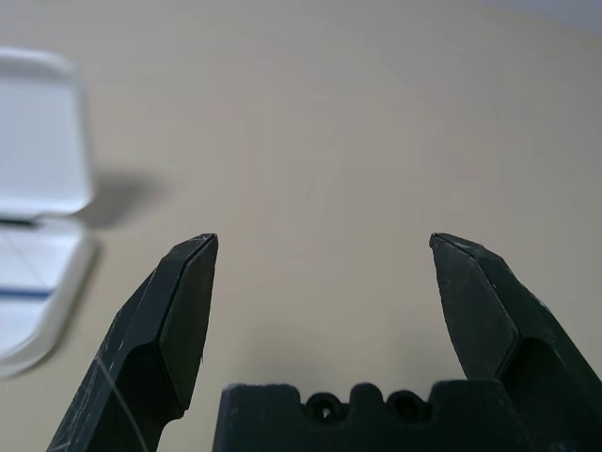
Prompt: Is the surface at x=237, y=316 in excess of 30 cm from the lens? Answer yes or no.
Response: no

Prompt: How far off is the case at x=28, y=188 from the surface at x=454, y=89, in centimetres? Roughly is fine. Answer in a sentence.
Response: The direct distance between the surface at x=454, y=89 and the case at x=28, y=188 works out to 44 cm.

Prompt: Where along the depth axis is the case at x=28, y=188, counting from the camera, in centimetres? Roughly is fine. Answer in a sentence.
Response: The camera is separated from the case at x=28, y=188 by 22 cm.

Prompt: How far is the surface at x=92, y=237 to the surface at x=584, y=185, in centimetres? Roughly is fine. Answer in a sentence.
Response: distance from the surface at x=92, y=237 to the surface at x=584, y=185 is roughly 41 cm

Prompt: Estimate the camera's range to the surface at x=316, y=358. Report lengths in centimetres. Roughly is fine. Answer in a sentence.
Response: The estimated depth of the surface at x=316, y=358 from the camera is 19 cm.

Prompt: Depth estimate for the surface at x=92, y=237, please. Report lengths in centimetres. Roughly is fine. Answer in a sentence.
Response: Looking through the camera, the surface at x=92, y=237 is about 22 cm away.

